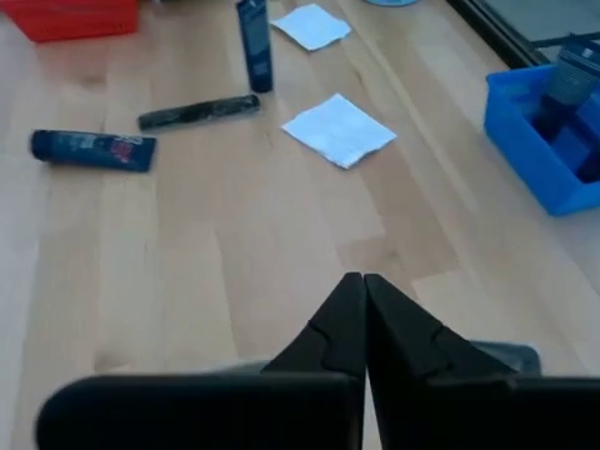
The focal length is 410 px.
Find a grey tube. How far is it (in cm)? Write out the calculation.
Pixel: (199, 110)
Edge pixels: (139, 123), (259, 101)
Apparent span = √((259 − 139)² + (123 − 101)²) = 122 px
True span ≈ 12.7 cm
Depth = focal length × true span / apparent span = 410 × 12.7 / 122 = 42.7 cm
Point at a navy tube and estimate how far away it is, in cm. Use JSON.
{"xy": [94, 149], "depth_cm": 37.2}
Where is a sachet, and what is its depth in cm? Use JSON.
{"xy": [339, 129], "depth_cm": 42.3}
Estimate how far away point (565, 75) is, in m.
0.370
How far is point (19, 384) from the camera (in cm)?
26.6
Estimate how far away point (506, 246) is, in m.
0.345
